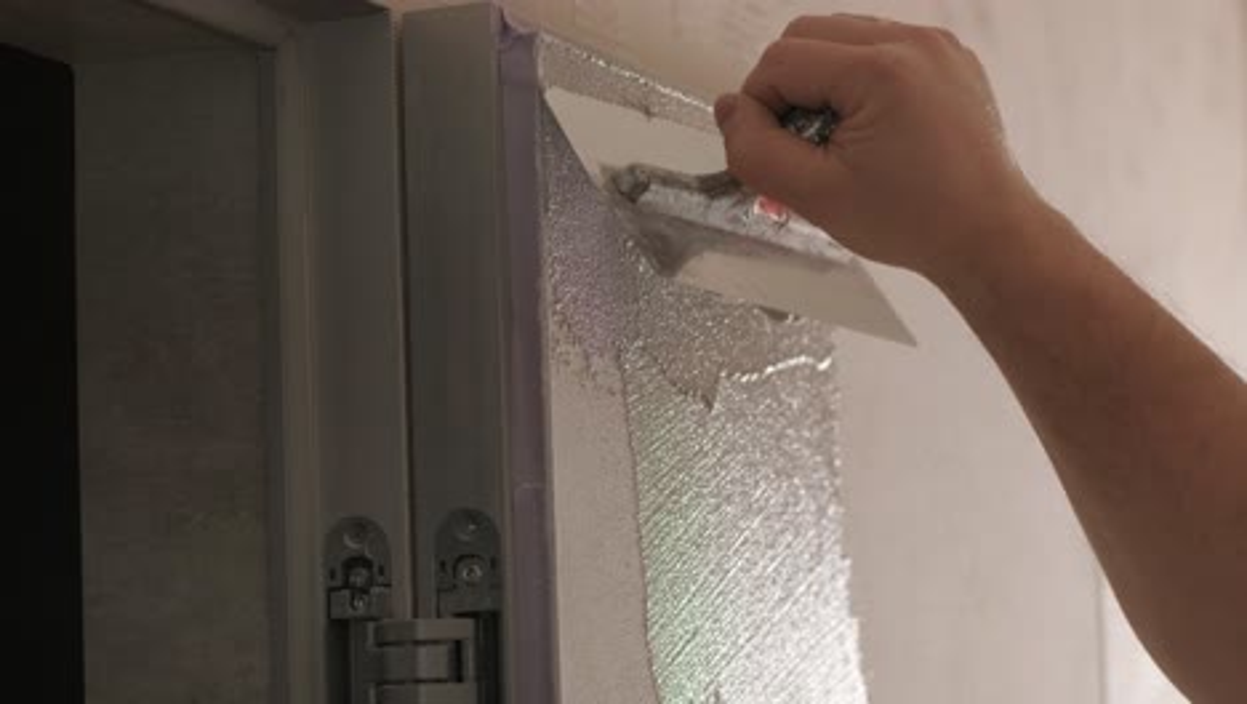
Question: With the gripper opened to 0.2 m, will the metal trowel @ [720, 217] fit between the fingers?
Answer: yes

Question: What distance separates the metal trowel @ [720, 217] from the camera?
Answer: Estimated at 1.356 m.

